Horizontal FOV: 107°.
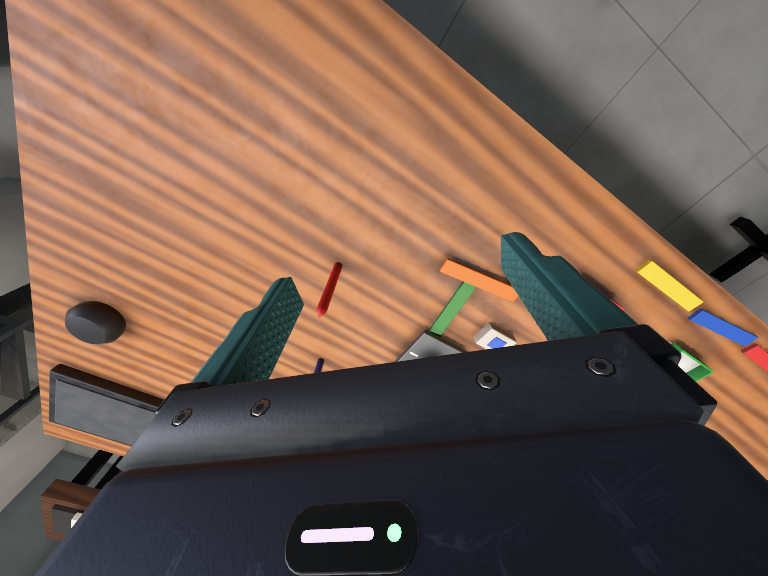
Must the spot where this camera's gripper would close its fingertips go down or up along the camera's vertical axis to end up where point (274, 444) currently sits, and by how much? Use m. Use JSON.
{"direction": "down", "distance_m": 0.039}

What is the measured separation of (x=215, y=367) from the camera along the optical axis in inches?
3.98

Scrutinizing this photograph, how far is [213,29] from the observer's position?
14.15 inches

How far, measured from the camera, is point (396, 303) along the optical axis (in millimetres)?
575

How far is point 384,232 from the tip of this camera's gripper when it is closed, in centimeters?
35.4

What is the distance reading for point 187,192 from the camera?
1.546ft

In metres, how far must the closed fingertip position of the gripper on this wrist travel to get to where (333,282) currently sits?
0.329

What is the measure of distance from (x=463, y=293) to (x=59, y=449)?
362.5 centimetres

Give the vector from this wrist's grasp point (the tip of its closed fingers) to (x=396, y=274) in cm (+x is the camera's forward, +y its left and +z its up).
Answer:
(38.7, -1.9, 1.7)

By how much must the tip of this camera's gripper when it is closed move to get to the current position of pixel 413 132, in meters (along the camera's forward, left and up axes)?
(0.259, -0.038, 0.218)

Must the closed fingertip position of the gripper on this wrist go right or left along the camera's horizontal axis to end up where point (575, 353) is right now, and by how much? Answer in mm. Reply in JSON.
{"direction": "right", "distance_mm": 34}

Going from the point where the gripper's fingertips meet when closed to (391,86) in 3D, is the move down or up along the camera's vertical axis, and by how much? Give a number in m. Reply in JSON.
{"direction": "up", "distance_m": 0.265}

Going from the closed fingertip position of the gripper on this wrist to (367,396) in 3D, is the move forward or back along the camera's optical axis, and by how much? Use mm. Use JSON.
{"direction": "back", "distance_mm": 92}

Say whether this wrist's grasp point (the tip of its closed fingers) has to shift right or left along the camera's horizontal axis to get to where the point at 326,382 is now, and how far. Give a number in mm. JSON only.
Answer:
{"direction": "left", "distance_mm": 19}

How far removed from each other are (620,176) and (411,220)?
3.755ft

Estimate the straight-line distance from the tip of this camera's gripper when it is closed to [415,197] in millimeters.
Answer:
342

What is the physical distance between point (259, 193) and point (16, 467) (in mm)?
3057

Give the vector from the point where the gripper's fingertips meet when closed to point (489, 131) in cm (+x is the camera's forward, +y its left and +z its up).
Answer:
(25.5, -14.7, 21.7)

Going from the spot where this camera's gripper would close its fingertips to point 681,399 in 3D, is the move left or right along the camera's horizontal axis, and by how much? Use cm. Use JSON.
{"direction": "right", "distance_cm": 4.3}

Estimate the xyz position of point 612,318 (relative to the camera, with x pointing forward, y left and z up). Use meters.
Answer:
(0.078, -0.063, -0.008)
